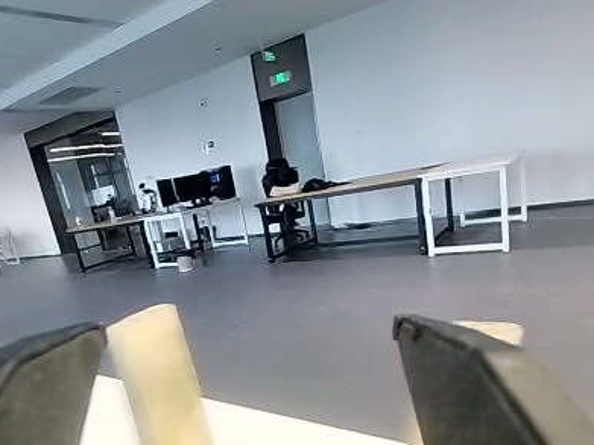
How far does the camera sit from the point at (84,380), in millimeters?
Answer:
82mm
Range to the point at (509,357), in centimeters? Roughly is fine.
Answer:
7cm
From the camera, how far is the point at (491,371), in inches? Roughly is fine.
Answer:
3in
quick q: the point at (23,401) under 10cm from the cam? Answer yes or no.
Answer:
Yes
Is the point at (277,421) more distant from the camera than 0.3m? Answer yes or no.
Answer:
Yes
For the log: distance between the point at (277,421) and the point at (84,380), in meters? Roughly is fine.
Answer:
0.45m
